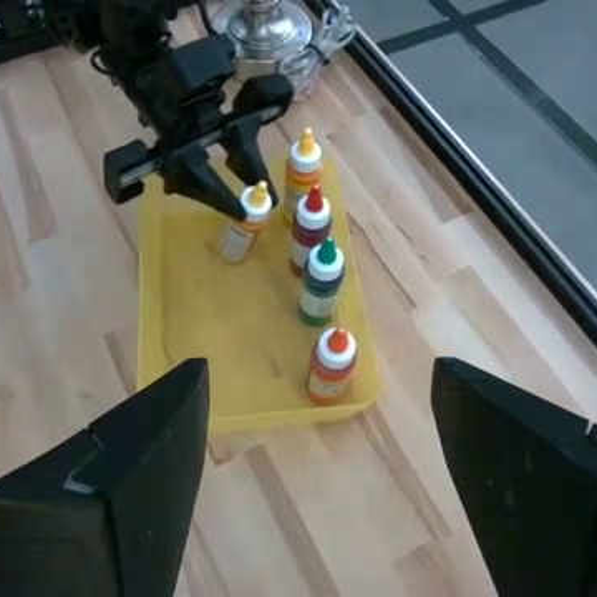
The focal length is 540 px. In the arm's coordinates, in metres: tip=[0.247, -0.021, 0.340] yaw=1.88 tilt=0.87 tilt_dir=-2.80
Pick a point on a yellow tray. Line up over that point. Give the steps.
Yellow tray: at (219, 307)
Spot straight below the gripper: (309, 537)
Gap right in the picture ≈ -0.081 m
Gap up in the picture ≈ 0.200 m
Picture right, in the arm's axes = (cos(yaw), sin(yaw)) = (cos(1.88), sin(1.88)) = (-0.304, 0.953)
Picture up, in the arm's axes = (-sin(yaw), cos(yaw)) = (-0.953, -0.304)
Move = gap right × picture right + gap up × picture up = -0.081 × (-0.304, 0.953) + 0.200 × (-0.953, -0.304) = (-0.166, -0.138) m
Target = tip + move = (0.247, -0.021) + (-0.166, -0.138) = (0.081, -0.159) m
Distance to move = √((-0.166)² + (-0.138)²) = 0.216 m
Already lined up (within 0.02 m)? 0.216 ≥ 0.02, so no
